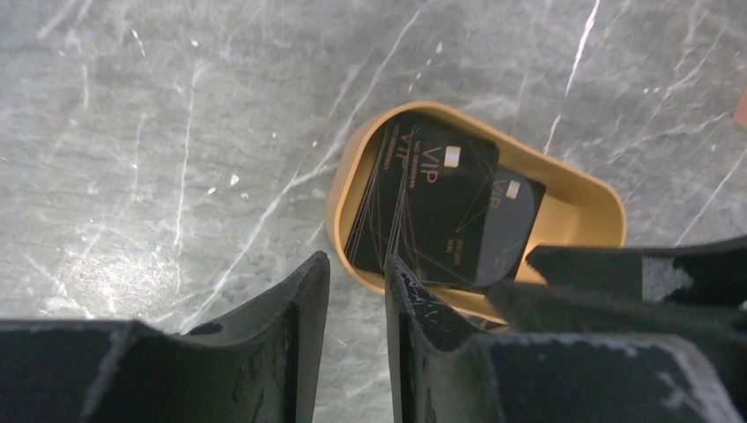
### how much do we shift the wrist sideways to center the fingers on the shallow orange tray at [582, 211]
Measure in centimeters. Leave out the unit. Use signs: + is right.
15.5

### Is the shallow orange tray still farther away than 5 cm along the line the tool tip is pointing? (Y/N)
Y.

